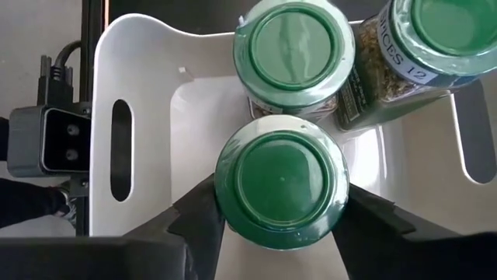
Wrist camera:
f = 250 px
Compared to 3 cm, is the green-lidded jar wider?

yes

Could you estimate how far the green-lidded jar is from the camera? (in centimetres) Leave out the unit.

8.1

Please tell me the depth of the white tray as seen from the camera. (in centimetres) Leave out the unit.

16.7

